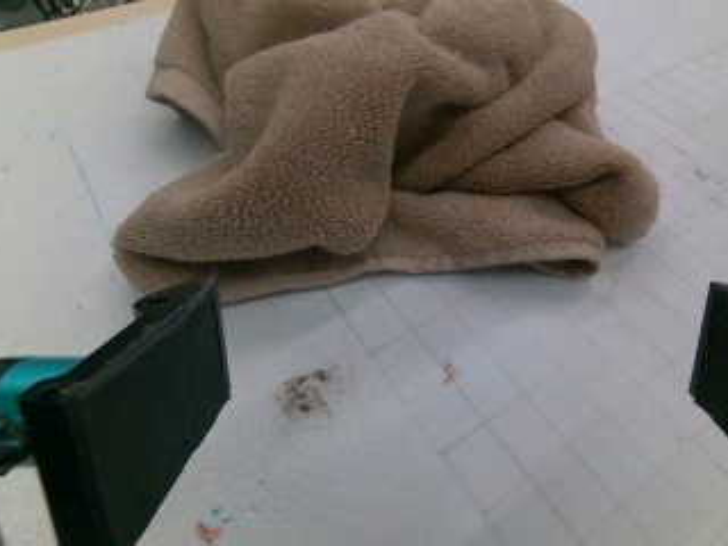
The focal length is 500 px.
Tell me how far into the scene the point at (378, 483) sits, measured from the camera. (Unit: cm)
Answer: 16.8 centimetres
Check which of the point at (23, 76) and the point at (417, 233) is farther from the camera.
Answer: the point at (23, 76)
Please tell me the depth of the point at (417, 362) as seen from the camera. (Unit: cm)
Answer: 19.5 centimetres
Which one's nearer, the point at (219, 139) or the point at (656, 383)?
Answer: the point at (656, 383)
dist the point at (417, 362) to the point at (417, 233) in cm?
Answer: 5.9 centimetres
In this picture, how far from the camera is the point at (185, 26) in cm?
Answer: 27.0 centimetres
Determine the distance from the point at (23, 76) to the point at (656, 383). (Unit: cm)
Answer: 40.3 centimetres
